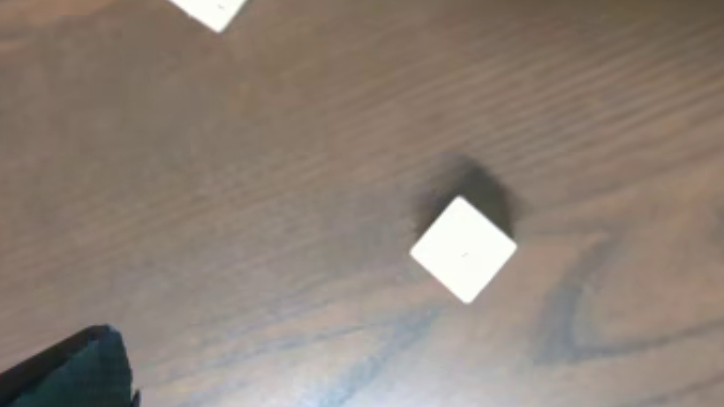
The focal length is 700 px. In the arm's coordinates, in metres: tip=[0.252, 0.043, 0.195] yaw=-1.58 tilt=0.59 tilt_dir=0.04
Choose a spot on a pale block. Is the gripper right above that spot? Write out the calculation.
Pale block: pixel (461, 251)
Spot straight below the gripper: (475, 286)
Gap right in the picture ≈ -0.005 m
Gap up in the picture ≈ 0.014 m
Picture right, in the arm's axes = (cos(yaw), sin(yaw)) = (cos(-1.58), sin(-1.58)) = (-0.009, -1.000)
Picture up, in the arm's axes = (-sin(yaw), cos(yaw)) = (1.000, -0.009)
Move = gap right × picture right + gap up × picture up = -0.005 × (-0.009, -1.000) + 0.014 × (1.000, -0.009) = (0.014, 0.005) m
Goal = tip + move = (0.252, 0.043) + (0.014, 0.005) = (0.266, 0.048) m
Distance to move = √(0.014² + 0.005²) = 0.015 m
Lined up (within 0.02 m)? 0.015 < 0.02, so yes
